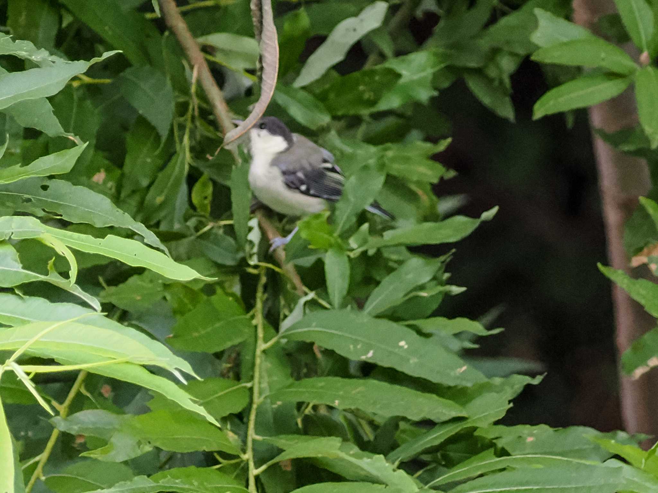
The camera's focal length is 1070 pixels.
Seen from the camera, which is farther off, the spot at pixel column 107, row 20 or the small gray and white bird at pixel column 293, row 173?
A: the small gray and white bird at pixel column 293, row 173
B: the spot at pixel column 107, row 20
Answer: A: the small gray and white bird at pixel column 293, row 173
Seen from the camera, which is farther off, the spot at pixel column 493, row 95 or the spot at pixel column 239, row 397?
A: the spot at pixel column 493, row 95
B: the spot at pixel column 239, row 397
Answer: A: the spot at pixel column 493, row 95
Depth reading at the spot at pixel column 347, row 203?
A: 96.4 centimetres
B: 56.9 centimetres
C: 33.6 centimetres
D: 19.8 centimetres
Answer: B: 56.9 centimetres
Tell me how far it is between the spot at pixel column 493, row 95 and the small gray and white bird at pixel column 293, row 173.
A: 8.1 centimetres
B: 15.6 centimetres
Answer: B: 15.6 centimetres
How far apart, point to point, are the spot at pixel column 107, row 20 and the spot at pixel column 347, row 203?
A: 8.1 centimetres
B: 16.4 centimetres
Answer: B: 16.4 centimetres
